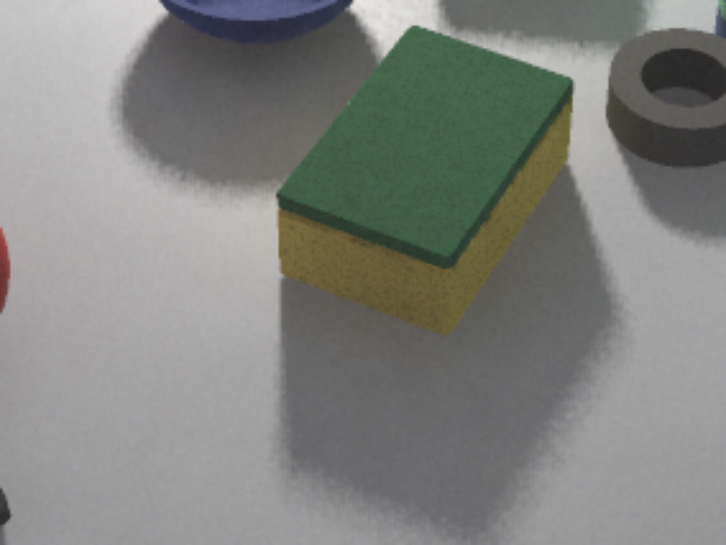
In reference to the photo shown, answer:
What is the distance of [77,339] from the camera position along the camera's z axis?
75.5cm

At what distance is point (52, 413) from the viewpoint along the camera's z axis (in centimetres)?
73.3

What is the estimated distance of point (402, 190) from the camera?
74.7cm

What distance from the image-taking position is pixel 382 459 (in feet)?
2.357

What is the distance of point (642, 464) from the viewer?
0.716m
